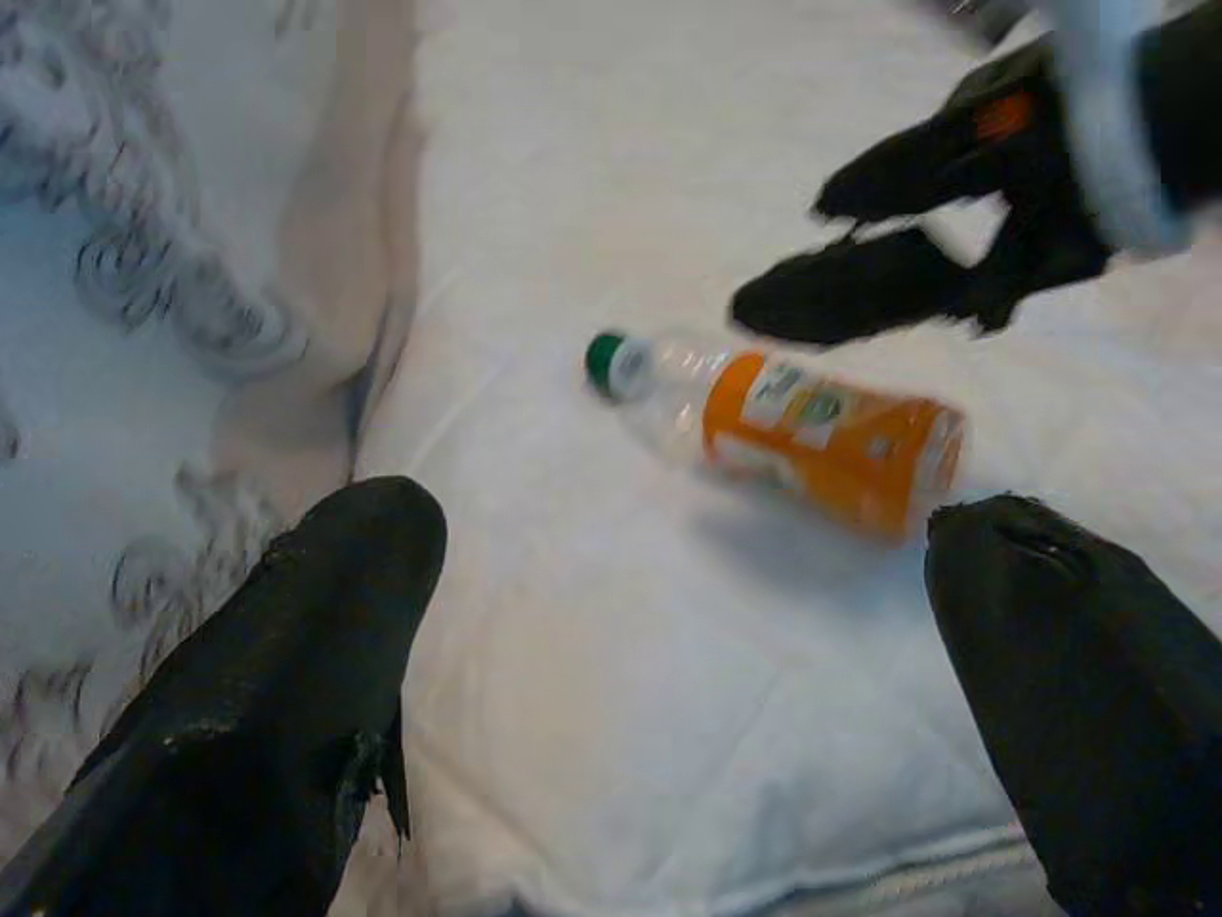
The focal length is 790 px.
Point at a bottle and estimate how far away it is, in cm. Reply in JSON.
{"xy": [871, 457], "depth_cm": 30.2}
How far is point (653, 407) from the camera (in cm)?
40.0
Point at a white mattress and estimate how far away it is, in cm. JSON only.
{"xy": [684, 702], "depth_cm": 30.4}
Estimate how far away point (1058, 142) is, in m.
0.18
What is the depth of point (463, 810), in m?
0.29
